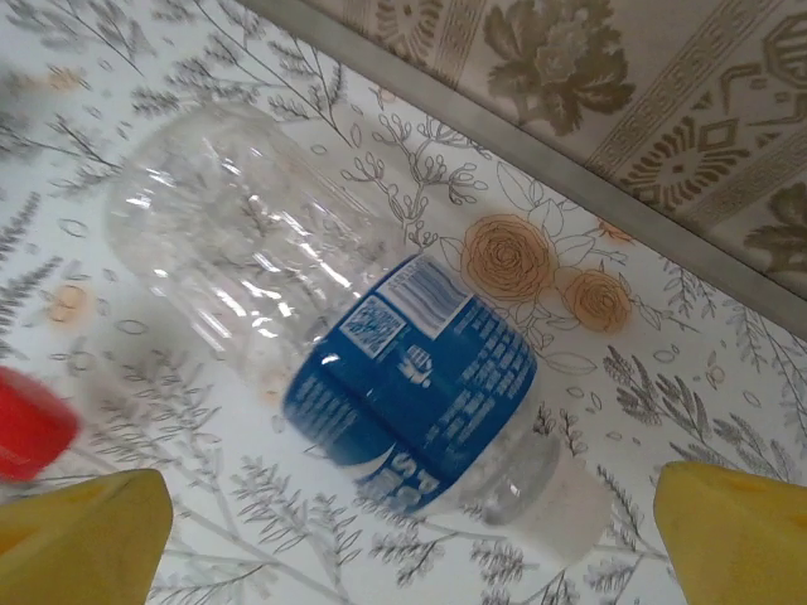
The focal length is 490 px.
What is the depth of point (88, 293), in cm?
17.4
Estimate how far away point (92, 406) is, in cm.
16.3
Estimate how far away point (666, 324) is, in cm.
20.3
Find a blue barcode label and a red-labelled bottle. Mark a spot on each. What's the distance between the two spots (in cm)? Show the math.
Blue barcode label: at (424, 293), depth ≈ 12.7 cm
Red-labelled bottle: at (38, 422), depth ≈ 12.4 cm
Difference across the image ≈ 10.4 cm
Depth difference = 12.7 − 12.4 = 0.3 cm
Straight-line distance = √(difference across the image² + depth difference²) = √(10.4² + 0.3²) = 10.4 cm
